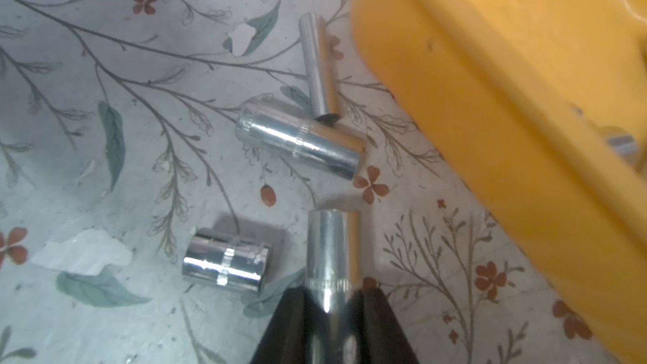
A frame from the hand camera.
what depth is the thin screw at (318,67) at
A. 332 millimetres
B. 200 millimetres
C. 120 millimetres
C
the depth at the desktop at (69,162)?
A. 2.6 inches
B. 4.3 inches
B
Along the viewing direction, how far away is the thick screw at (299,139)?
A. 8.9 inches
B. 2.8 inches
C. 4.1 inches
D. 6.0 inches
C
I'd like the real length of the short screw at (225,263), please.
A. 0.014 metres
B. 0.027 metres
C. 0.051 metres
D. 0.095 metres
B
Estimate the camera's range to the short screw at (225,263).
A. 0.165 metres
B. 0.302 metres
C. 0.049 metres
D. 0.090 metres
D
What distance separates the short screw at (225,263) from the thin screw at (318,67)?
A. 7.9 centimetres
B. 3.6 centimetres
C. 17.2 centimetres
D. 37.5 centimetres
A
